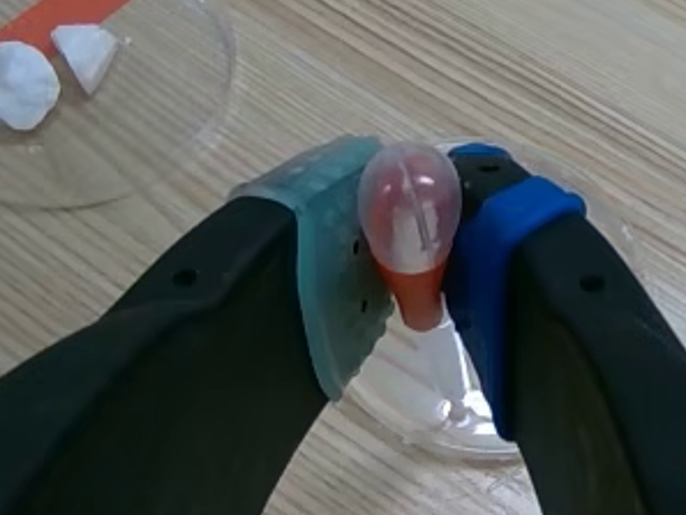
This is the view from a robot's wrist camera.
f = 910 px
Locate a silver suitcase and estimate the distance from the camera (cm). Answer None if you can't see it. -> None
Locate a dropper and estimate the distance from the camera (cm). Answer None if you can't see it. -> [412, 204], 9.7 cm
